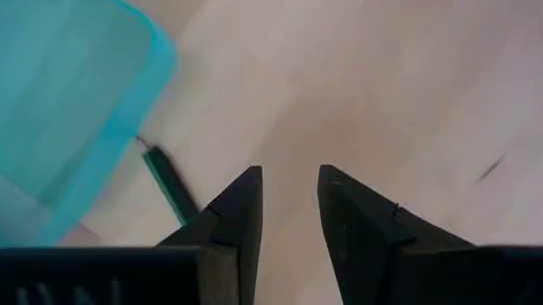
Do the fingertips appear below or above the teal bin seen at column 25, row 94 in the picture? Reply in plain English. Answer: In the picture, the fingertips are below the teal bin seen at column 25, row 94.
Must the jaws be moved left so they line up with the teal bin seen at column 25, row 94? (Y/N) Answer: Y
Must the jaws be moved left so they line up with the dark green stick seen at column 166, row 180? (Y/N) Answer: Y
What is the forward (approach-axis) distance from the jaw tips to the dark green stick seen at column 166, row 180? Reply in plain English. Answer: 11.9cm or so.
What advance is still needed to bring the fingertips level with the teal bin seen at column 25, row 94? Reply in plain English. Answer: About 14.8cm, forward only.
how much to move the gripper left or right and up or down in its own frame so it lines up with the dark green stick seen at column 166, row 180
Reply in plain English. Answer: You'd move 8.0cm to the left and 6.5cm down.
